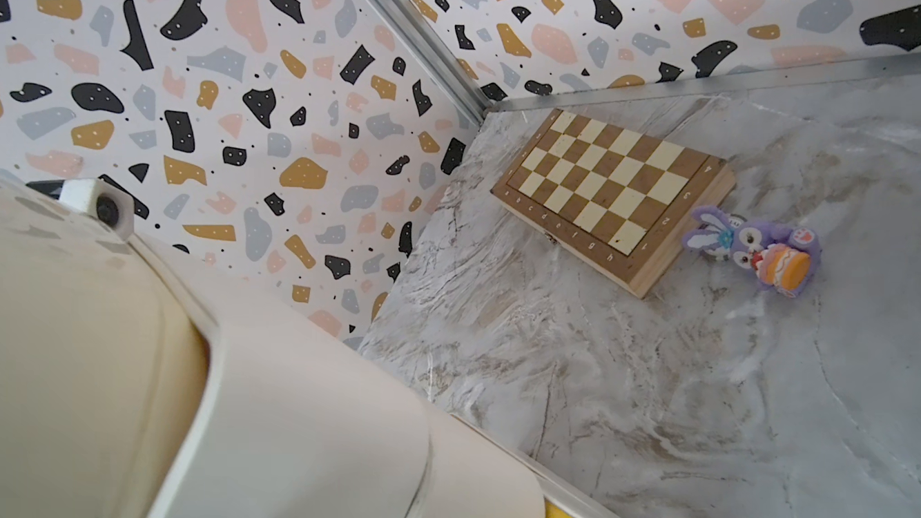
Depth-wise, of the wooden chessboard and the small purple toy, the nearer is the small purple toy.
The width of the wooden chessboard is 0.123 m.
